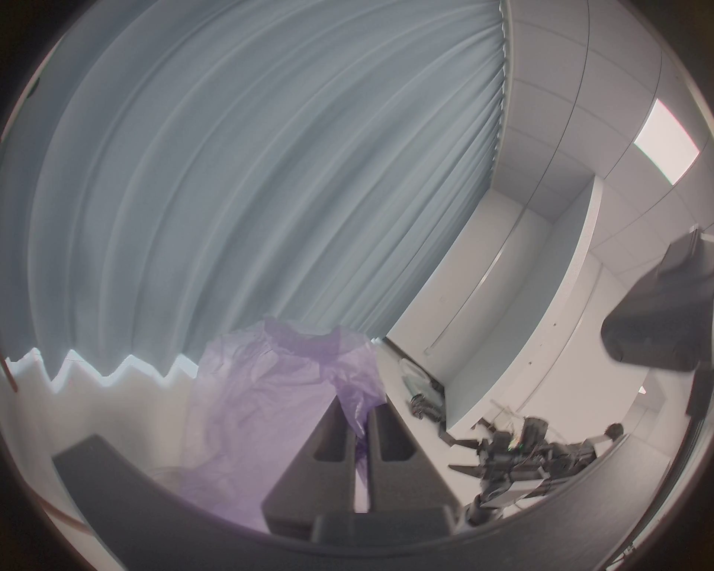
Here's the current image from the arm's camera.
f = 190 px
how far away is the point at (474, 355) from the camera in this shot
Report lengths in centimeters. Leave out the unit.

200.9

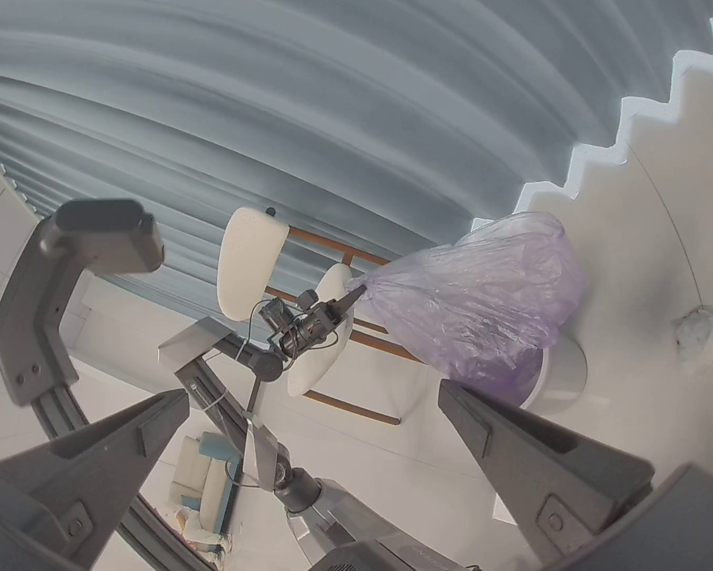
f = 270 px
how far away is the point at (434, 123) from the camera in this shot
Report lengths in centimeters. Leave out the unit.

60.4

